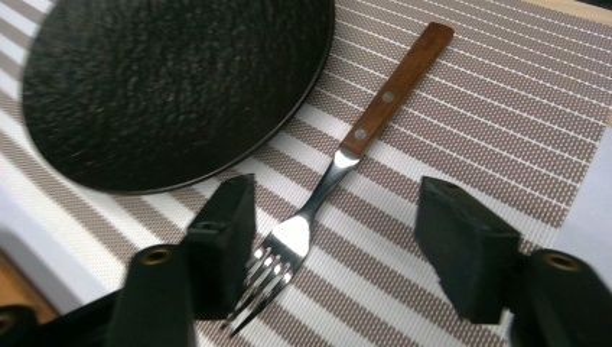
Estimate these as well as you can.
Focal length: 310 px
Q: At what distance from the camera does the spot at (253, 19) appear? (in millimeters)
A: 208
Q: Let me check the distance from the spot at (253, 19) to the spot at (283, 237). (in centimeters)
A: 14.4
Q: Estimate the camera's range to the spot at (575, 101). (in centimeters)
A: 16.8
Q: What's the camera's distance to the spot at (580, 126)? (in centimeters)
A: 16.2
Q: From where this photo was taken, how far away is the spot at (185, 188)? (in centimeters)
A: 18.7
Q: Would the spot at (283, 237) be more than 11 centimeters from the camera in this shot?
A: yes
